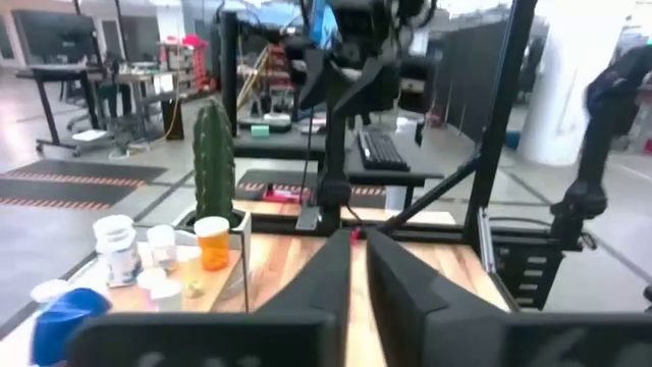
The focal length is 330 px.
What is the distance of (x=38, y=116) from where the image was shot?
13.149ft

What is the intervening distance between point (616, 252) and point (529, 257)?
5.700 feet

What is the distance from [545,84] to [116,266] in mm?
4325

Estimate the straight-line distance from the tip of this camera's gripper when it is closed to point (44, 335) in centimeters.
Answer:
30.2

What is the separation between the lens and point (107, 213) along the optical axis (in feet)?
7.538

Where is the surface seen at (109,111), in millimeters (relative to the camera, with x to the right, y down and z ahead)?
(-2464, -842, 3671)

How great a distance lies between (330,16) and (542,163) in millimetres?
3521

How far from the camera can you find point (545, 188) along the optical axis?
8.908ft

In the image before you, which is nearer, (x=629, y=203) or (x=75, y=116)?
(x=629, y=203)

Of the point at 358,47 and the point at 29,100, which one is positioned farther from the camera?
the point at 29,100

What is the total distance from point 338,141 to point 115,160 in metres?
3.141

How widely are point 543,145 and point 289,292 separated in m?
4.257

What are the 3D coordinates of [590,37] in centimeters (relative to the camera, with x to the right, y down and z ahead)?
(270.0, -154.2, 337.0)

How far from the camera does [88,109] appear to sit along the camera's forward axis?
3681 millimetres

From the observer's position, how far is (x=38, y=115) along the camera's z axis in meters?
4.025

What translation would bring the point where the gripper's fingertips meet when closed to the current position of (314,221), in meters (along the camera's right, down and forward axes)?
(-0.044, 0.063, 0.662)

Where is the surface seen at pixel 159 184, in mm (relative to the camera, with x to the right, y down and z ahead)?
(-1396, -21, 2705)

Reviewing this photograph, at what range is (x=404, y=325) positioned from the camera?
0.067 meters

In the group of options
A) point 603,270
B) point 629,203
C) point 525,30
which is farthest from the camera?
point 629,203

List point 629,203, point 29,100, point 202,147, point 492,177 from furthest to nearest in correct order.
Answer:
point 29,100 → point 629,203 → point 492,177 → point 202,147

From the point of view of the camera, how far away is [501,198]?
2570mm

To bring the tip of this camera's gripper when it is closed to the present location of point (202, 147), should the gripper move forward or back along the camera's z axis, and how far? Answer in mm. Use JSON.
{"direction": "forward", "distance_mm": 438}

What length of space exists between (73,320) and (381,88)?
1.135 feet

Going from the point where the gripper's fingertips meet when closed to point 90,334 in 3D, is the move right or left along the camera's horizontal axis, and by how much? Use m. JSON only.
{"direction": "left", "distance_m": 0.036}

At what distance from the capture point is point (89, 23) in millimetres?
3368

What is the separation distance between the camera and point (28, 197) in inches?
97.25

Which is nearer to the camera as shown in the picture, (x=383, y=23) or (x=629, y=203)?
(x=383, y=23)
